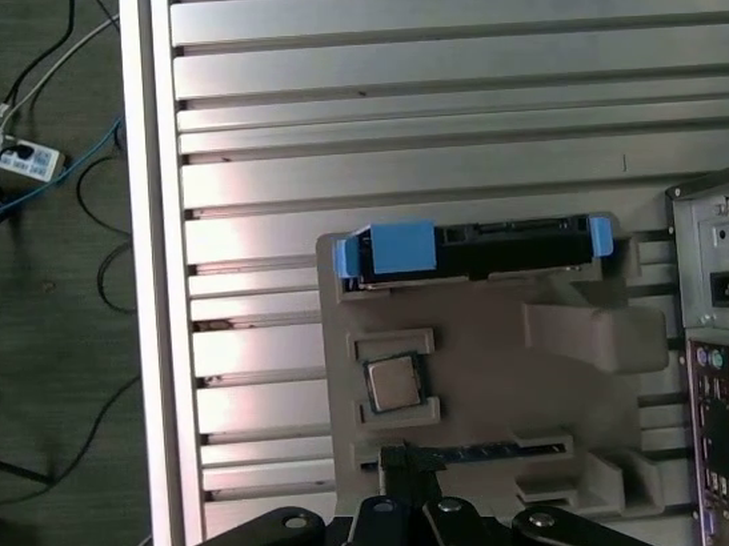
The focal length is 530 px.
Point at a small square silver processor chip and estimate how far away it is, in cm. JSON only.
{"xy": [392, 377], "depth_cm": 35.5}
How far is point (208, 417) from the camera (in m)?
0.37
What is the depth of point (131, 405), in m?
1.20
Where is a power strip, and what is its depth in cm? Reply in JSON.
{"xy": [39, 167], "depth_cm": 119.2}
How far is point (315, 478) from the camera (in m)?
0.37
